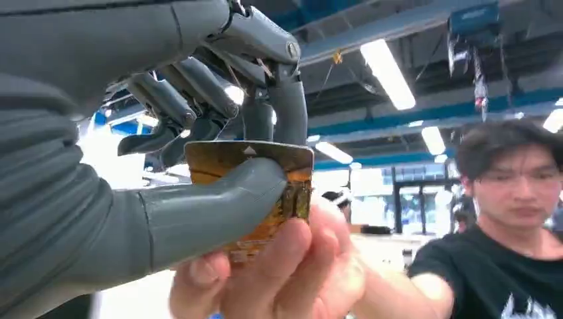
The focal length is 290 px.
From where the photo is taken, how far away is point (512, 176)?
1.897 feet

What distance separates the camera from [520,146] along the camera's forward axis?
1.885ft

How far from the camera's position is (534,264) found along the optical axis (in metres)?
0.590

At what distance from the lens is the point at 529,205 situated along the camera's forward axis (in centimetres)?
56.7

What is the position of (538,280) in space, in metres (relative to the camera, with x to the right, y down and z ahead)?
(0.505, 0.234, 0.574)

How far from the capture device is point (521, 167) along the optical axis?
1.873 feet

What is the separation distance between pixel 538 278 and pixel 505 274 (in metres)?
0.052

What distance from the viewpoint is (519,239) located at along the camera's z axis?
2.014 feet

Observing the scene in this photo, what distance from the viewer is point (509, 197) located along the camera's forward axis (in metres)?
0.582

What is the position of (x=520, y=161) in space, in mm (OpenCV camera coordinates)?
(469, -6, 571)

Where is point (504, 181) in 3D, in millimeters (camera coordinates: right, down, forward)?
(449, 34, 588)

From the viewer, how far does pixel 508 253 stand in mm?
613

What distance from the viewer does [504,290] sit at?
0.587 meters
